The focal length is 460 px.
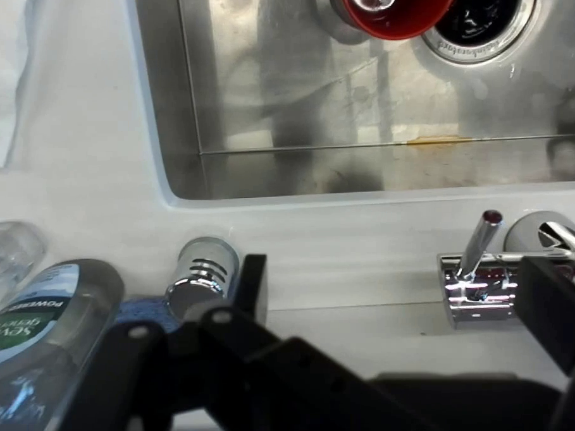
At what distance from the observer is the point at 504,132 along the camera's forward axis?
500mm

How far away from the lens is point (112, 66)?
30.1 centimetres

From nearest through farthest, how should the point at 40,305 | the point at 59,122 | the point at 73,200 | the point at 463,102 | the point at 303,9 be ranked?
the point at 40,305 < the point at 59,122 < the point at 73,200 < the point at 303,9 < the point at 463,102

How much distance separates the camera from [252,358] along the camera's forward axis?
9.4 cm

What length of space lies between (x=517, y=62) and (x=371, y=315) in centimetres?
31.3

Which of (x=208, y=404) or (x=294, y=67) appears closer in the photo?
(x=208, y=404)

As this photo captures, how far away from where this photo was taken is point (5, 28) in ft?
0.93

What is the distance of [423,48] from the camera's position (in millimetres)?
468

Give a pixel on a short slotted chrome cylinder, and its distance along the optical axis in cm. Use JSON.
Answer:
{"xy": [204, 270], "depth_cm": 30.8}

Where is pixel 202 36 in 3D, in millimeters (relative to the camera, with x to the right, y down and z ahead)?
(-82, -175, 457)

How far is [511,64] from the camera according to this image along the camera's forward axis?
47.5 centimetres

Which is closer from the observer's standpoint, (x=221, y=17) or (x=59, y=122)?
(x=59, y=122)

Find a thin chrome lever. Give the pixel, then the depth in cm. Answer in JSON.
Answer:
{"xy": [478, 244], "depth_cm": 24.6}

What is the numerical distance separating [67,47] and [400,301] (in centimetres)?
29.7

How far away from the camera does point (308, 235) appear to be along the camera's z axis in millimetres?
347

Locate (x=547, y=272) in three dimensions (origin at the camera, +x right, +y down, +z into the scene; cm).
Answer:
(7.9, 1.7, 13.9)

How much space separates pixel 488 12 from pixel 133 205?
0.38 metres

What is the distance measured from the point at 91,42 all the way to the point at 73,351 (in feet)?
0.62

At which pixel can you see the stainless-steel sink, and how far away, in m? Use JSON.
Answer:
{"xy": [300, 110], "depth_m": 0.487}

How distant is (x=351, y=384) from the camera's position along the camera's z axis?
8.5 cm

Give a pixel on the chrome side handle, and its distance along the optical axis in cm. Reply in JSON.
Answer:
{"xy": [480, 295], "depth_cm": 28.9}
